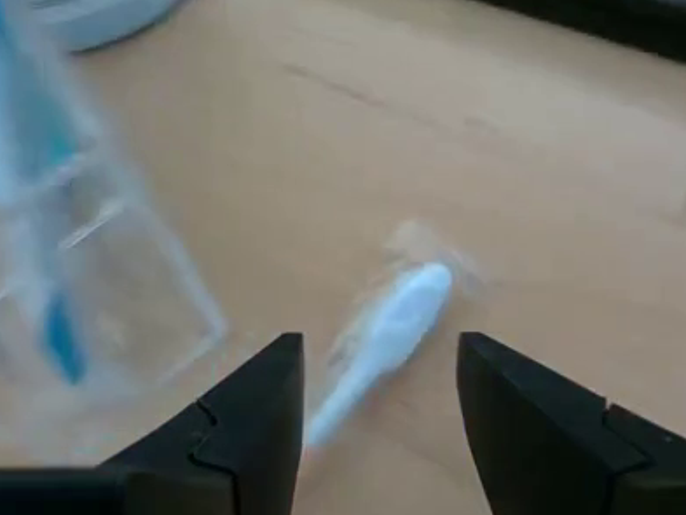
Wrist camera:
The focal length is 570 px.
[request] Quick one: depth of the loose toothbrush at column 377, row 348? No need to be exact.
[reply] Around 14 centimeters
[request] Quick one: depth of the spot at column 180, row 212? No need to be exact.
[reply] Around 17 centimeters
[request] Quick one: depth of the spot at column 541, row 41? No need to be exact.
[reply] Around 20 centimeters
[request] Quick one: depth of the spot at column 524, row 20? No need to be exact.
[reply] Around 20 centimeters
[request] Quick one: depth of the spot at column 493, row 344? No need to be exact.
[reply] Around 10 centimeters
